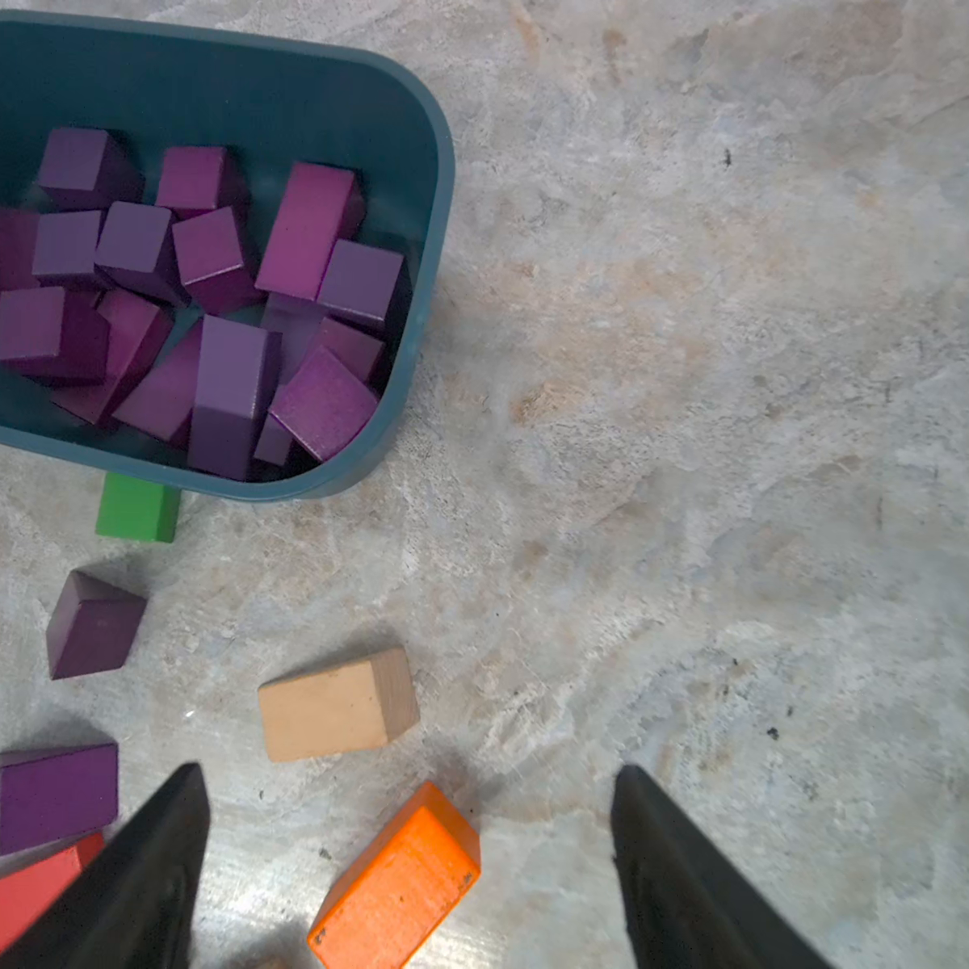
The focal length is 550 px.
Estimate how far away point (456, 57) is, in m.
0.278
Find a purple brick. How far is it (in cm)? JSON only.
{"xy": [55, 789], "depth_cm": 22.4}
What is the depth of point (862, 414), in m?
0.229
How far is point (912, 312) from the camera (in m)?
0.235
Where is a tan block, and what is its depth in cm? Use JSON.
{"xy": [346, 708], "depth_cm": 21.1}
